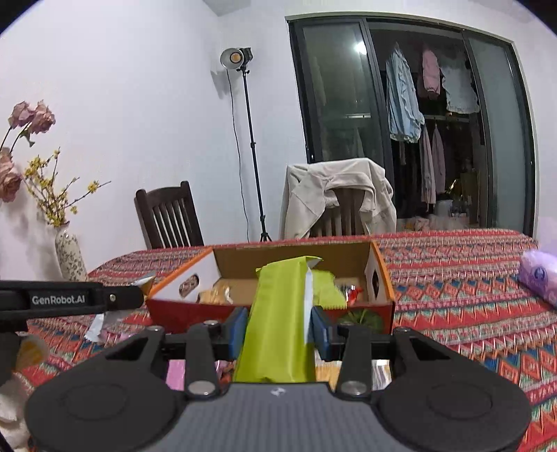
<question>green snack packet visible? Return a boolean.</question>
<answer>true</answer>
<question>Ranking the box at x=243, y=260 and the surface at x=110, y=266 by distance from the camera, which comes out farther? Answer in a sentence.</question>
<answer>Comparing how far the box at x=243, y=260 and the surface at x=110, y=266 are from the camera, the farther is the surface at x=110, y=266.</answer>
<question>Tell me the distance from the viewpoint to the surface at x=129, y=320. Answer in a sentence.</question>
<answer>Judging by eye, the surface at x=129, y=320 is 40.0 cm from the camera.</answer>
